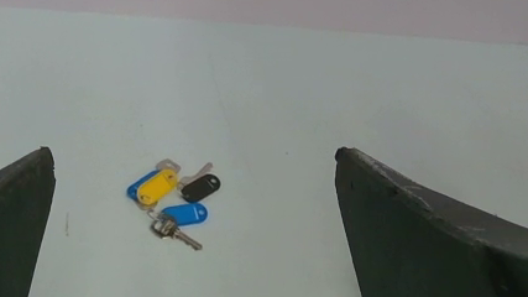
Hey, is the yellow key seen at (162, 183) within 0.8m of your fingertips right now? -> yes
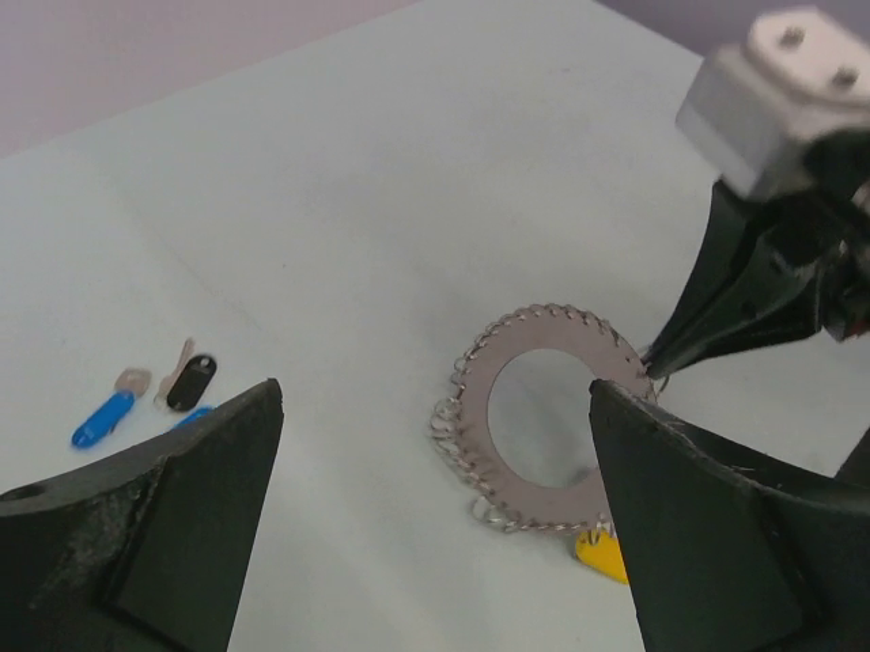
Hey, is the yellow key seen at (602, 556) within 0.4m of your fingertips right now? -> yes
